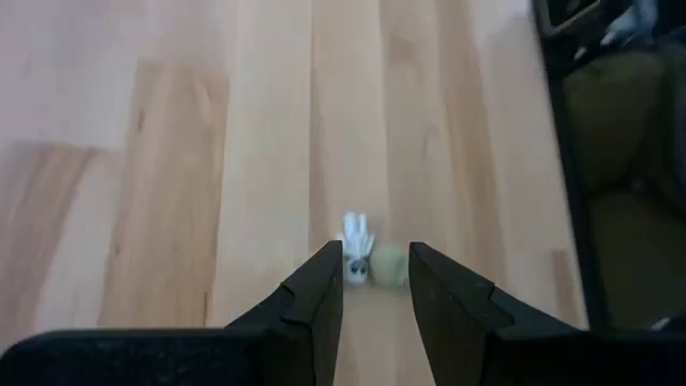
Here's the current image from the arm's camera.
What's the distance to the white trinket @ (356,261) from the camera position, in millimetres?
~171 millimetres.
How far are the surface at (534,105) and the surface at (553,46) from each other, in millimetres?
~54 millimetres.
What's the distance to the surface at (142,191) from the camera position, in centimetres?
~15.6 centimetres.
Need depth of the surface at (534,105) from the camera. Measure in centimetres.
~25.9 centimetres.
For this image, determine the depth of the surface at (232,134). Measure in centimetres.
~17.6 centimetres.
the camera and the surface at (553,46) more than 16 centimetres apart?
Yes.
